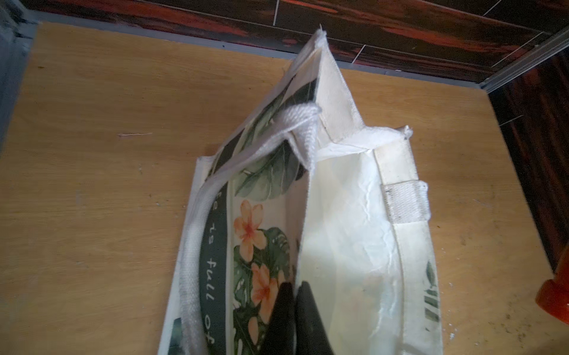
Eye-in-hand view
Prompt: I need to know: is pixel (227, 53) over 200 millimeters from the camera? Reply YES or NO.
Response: YES

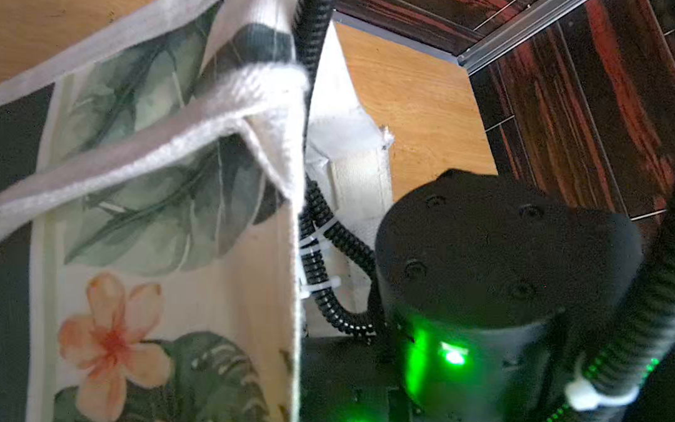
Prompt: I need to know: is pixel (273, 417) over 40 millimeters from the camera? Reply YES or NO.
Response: YES

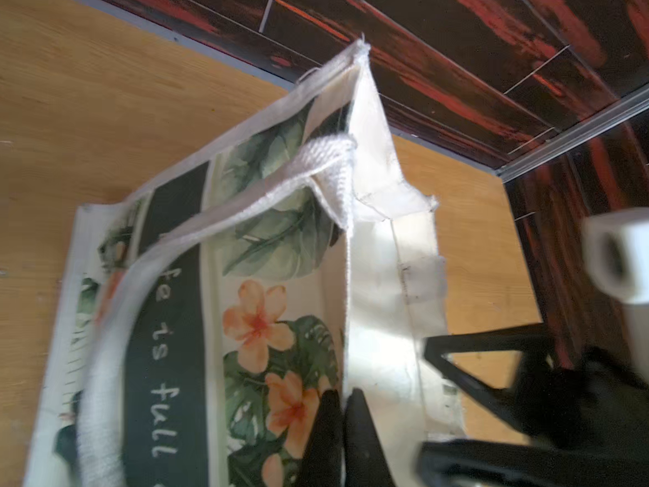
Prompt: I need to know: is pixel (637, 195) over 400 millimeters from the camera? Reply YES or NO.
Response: YES

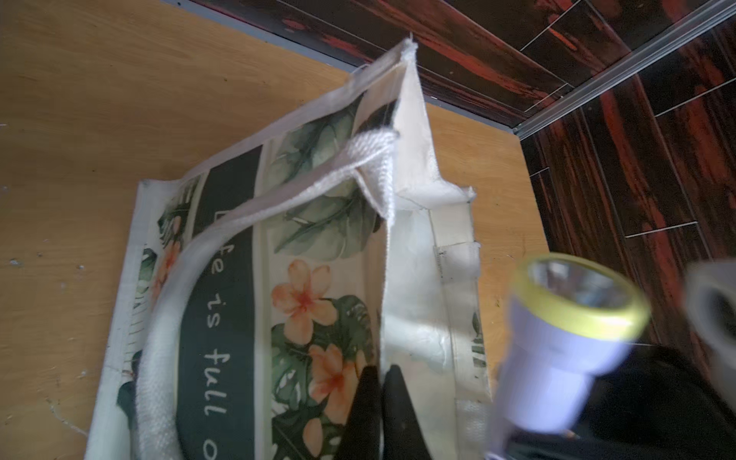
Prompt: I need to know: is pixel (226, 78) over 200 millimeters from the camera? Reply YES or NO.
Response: YES

